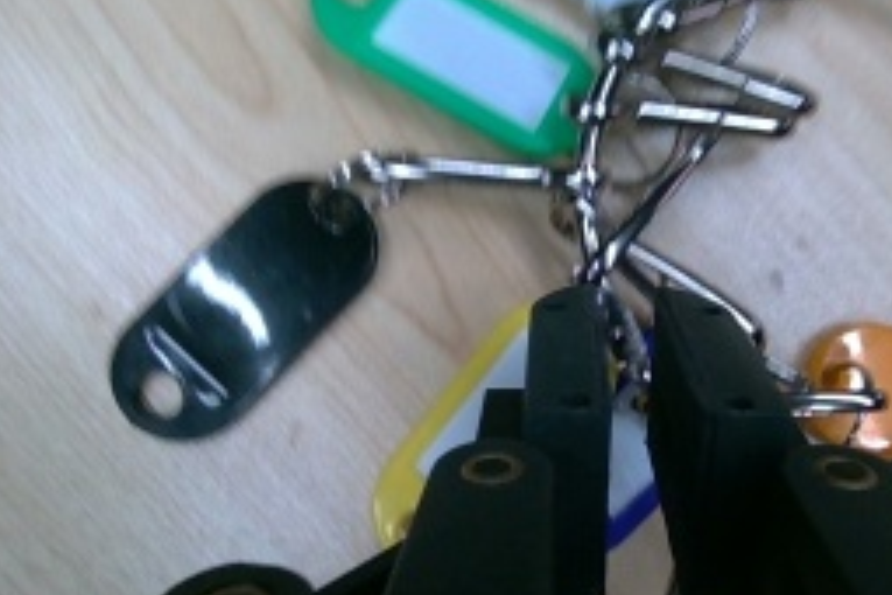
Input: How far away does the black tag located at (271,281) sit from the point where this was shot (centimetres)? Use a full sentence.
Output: The camera sees the black tag located at (271,281) at a depth of 12 cm.
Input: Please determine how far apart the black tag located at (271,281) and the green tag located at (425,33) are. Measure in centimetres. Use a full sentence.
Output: The straight-line distance between the black tag located at (271,281) and the green tag located at (425,33) is 5 cm.
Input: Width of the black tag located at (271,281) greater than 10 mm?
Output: Yes.
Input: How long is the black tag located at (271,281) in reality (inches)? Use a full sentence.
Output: Based on the photo, the length of the black tag located at (271,281) is estimated at 2 in.
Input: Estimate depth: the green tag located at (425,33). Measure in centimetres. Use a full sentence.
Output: The camera sees the green tag located at (425,33) at a depth of 12 cm.
